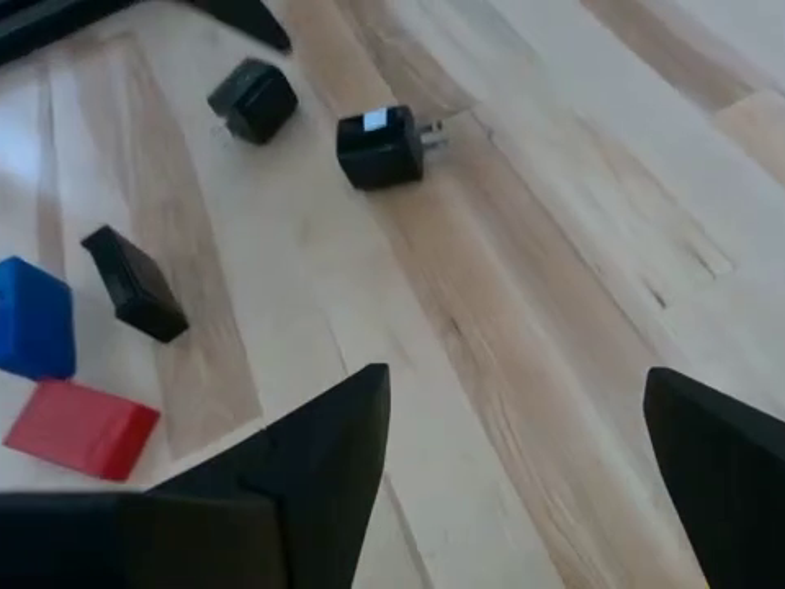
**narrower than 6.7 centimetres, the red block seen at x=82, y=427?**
Yes.

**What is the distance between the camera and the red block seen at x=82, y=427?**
About 24 centimetres.

